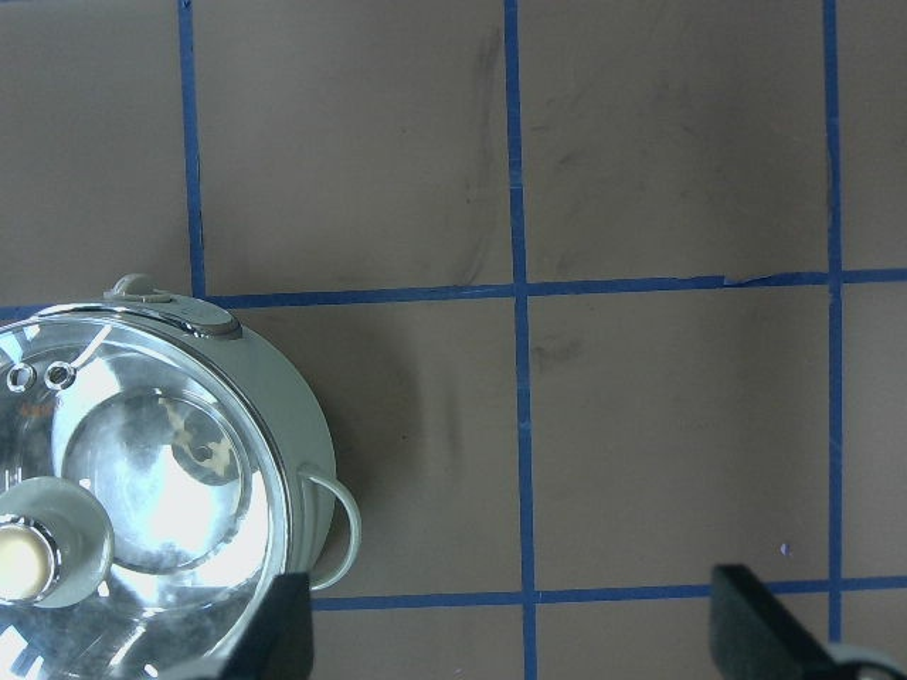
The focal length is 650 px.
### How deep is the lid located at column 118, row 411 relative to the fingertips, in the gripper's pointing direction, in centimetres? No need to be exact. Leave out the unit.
26

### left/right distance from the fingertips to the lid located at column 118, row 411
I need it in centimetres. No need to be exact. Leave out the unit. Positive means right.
-23

